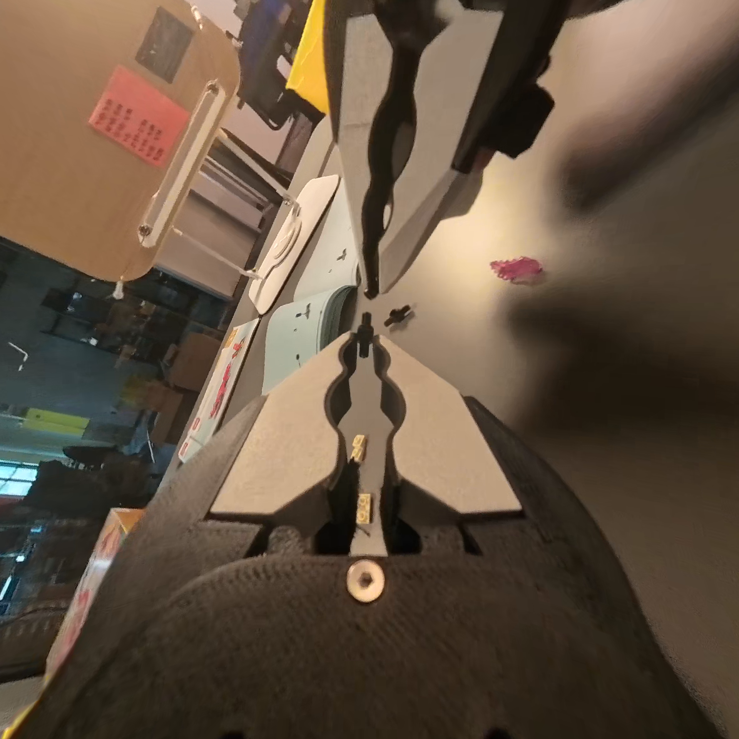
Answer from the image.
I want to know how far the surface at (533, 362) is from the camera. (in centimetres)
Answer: 14.5 cm.
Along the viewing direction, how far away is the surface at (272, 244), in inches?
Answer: 22.3 in.
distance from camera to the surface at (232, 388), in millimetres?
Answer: 443 mm.
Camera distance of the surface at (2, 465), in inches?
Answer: 151.4 in.
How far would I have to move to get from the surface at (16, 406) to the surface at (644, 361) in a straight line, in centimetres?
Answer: 572.4 cm.
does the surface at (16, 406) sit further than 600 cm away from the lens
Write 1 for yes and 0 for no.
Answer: 0
